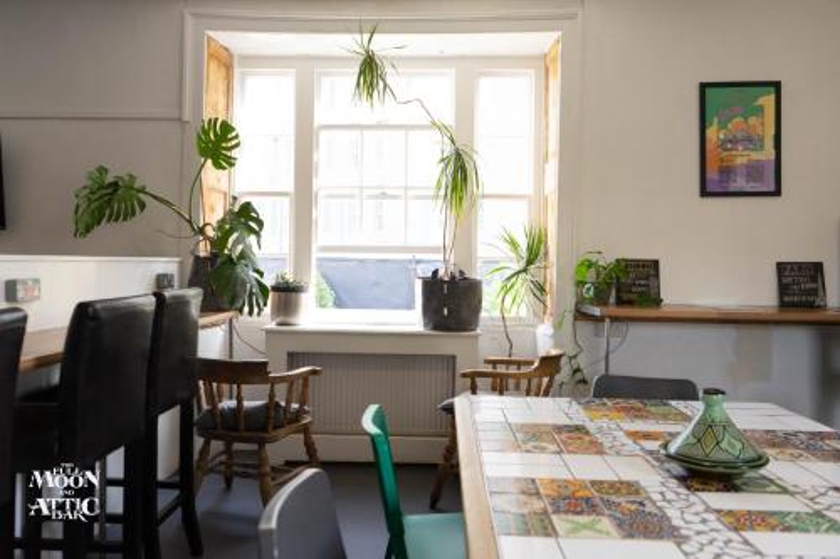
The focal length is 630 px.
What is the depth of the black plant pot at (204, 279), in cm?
389.5
